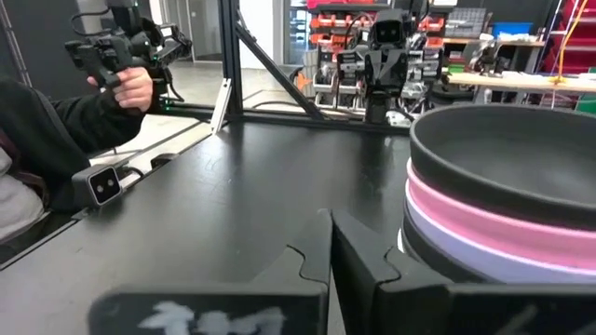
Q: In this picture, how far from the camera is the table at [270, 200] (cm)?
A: 43.4 cm
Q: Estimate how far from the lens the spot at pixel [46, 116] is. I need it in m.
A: 0.676 m
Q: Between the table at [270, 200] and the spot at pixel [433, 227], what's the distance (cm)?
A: 28.4 cm
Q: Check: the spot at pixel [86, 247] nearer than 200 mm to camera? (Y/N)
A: N
